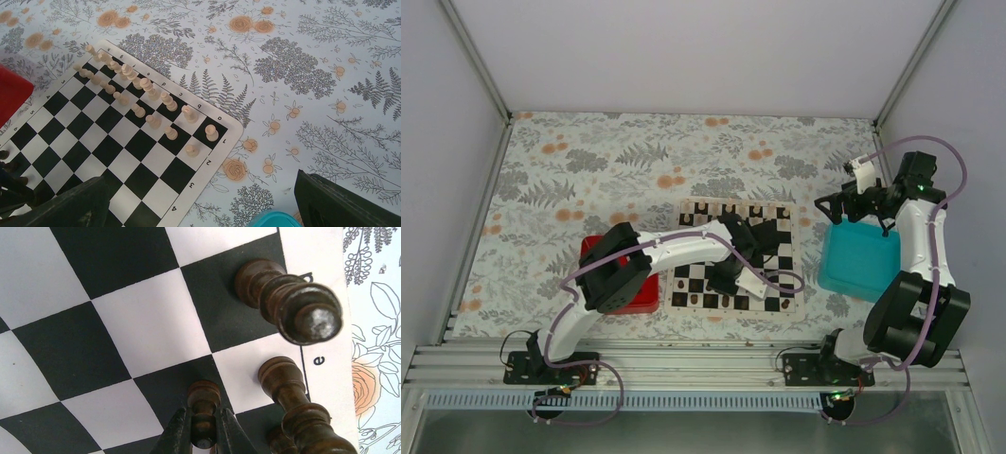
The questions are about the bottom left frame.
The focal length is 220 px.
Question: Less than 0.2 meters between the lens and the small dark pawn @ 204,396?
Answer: Yes

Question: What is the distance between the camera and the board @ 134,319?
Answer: Approx. 0.089 meters

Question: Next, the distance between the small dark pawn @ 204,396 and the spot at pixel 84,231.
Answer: Approx. 0.078 meters

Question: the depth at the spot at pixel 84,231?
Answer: Approx. 0.076 meters

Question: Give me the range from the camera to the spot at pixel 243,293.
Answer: Approx. 0.078 meters

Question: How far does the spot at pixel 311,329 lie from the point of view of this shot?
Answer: Approx. 0.042 meters

